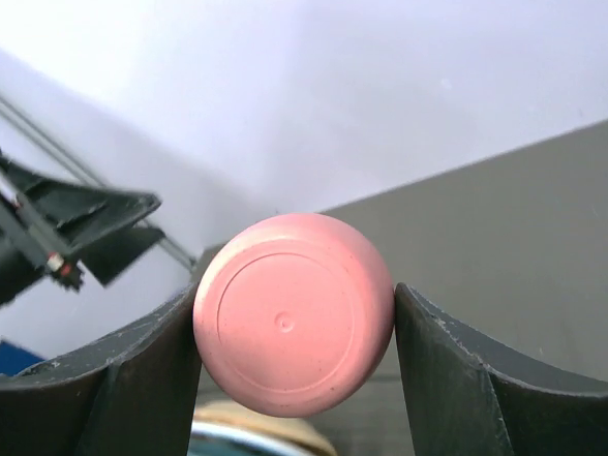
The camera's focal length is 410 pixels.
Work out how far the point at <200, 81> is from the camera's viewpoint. 28.6 inches.
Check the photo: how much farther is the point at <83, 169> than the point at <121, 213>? 23.9 inches.
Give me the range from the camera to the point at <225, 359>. 4.5 inches.
